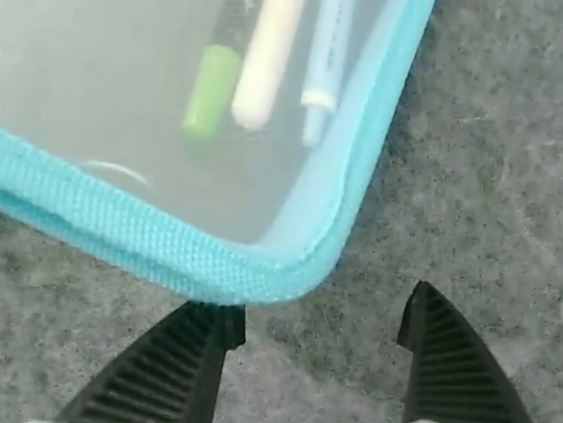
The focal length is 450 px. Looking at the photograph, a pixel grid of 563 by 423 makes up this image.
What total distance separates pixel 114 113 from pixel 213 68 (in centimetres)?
3.9

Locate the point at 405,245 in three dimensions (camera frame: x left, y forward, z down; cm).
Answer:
(-5.1, 18.5, 1.4)

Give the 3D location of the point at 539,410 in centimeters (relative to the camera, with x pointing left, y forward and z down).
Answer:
(-10.6, 18.4, 8.2)

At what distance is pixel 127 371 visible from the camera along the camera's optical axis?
0.301 ft

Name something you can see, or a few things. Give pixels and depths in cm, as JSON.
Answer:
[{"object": "stationery", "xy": [267, 48], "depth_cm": 16.9}, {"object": "green-capped marker", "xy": [210, 90], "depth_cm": 16.7}]

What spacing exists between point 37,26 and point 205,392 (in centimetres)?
14.3

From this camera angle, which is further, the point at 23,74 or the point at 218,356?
the point at 23,74

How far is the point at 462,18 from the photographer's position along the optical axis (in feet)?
0.67

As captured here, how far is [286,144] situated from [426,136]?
2.54 inches

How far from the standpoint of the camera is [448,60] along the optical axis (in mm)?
200

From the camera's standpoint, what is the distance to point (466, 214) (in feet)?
0.62

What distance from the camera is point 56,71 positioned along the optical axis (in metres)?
0.16

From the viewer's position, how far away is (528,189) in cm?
19.7

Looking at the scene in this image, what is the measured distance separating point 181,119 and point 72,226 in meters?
0.08

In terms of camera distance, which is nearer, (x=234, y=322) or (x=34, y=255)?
(x=234, y=322)

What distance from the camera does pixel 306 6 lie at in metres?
0.17

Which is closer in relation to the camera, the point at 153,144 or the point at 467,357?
the point at 467,357

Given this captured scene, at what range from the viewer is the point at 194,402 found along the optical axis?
3.50 inches
